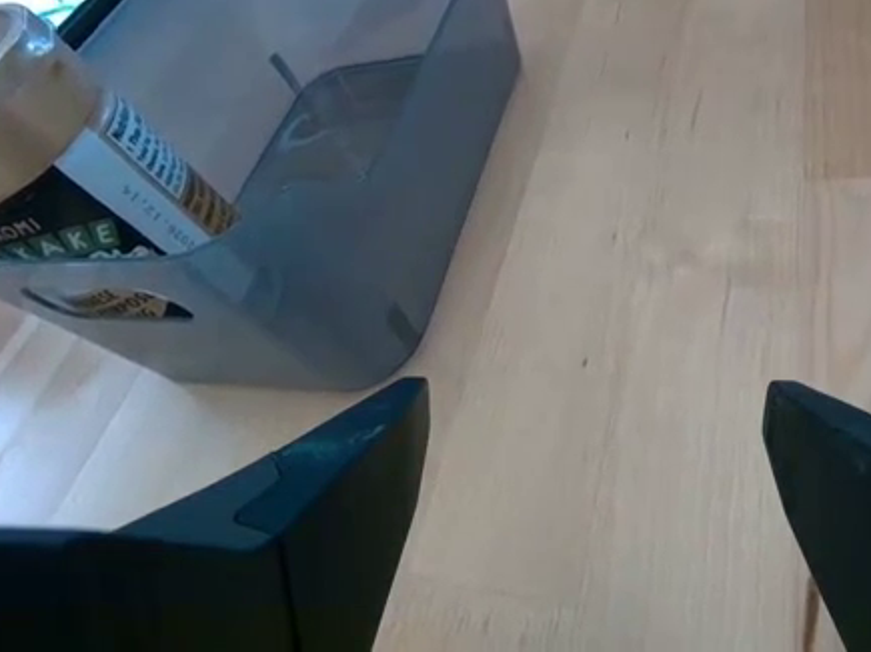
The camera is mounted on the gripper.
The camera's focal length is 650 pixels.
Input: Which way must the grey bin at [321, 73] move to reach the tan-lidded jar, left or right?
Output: left
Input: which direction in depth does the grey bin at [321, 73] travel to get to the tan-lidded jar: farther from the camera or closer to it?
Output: closer
